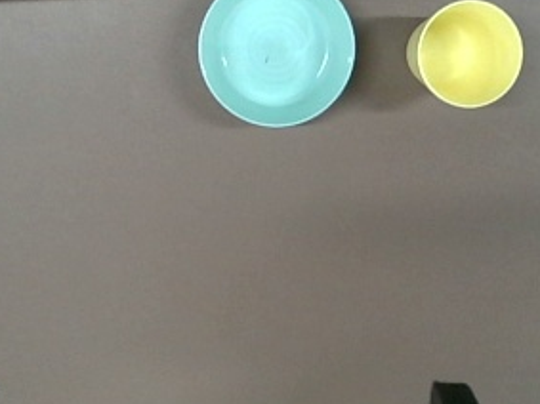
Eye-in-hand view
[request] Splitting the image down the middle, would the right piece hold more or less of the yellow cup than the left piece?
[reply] More.
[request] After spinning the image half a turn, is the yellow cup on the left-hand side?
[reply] Yes.
